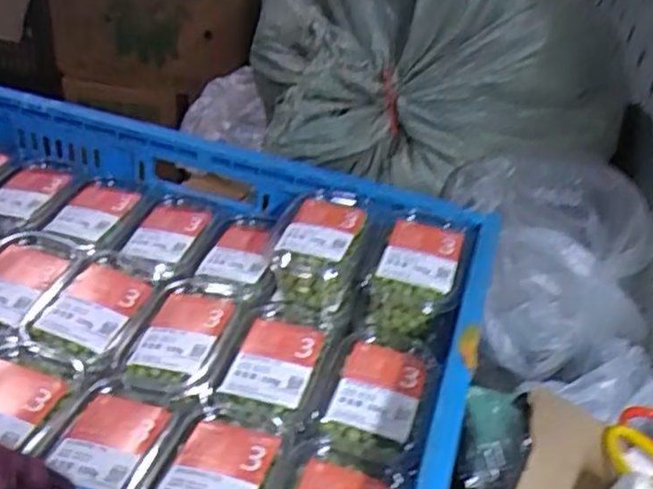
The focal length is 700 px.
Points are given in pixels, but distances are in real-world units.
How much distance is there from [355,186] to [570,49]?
29.1 cm

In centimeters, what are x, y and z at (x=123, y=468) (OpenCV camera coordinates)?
(-13.2, 14.6, 46.6)

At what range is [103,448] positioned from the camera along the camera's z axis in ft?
1.54

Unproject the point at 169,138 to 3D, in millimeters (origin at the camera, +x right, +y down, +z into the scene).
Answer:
(-161, -108, 720)

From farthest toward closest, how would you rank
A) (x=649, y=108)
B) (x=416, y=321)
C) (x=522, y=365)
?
(x=649, y=108) → (x=522, y=365) → (x=416, y=321)

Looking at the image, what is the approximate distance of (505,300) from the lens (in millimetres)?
709

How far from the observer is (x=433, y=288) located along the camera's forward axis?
57.3 centimetres

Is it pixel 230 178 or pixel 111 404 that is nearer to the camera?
pixel 111 404

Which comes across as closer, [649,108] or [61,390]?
[61,390]

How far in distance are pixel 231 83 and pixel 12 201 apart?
0.60 metres

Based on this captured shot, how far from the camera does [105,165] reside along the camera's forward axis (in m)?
0.79

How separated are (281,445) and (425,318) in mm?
161

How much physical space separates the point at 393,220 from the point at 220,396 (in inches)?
9.11

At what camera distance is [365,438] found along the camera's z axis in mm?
510

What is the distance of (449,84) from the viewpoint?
0.75 metres

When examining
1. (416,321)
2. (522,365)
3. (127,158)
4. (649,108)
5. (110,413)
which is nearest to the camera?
(110,413)

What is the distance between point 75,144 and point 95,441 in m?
0.41

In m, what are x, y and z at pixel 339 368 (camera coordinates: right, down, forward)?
(0.010, 0.099, 0.563)

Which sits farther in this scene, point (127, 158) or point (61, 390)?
point (127, 158)

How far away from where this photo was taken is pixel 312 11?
86.7 centimetres

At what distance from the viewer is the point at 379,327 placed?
1.965ft

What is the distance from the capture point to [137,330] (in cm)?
57.4

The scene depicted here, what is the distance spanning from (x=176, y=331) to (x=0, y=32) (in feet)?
5.90
